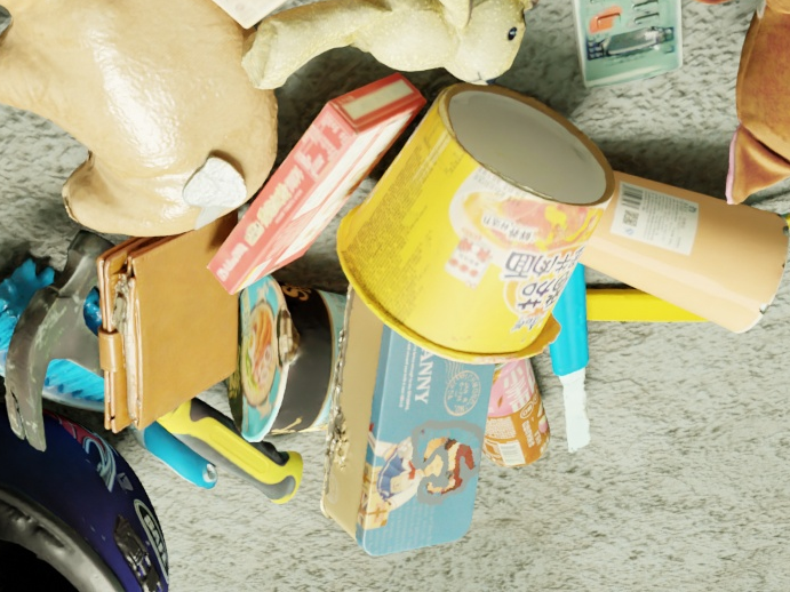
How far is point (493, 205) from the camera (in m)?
0.542
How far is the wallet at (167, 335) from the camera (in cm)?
65.7
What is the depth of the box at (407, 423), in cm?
66.0
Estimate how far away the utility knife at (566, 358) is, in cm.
75.0
